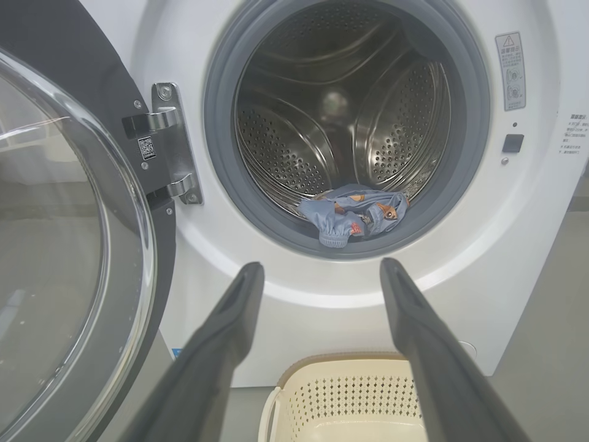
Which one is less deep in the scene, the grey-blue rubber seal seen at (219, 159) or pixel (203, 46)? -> Looks like pixel (203, 46).
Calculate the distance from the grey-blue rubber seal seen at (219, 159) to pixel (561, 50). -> Roughly 39.6 centimeters in a straight line.
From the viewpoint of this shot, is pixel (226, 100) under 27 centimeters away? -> No.
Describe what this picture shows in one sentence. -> Two dark gripper fingers point towards an open front-loading washer with a patterned light blue piece of clothing in its metal drum, and a cream basket sits below.
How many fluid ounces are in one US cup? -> 8 fluid ounces
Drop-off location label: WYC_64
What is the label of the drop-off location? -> The drop-off location's label is WYC_64.
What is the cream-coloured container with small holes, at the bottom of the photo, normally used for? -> It is normally used for holding or carrying things such as clothes.
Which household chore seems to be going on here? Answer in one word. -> Laundry
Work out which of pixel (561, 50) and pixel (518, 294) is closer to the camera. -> Pixel (561, 50) is closest.
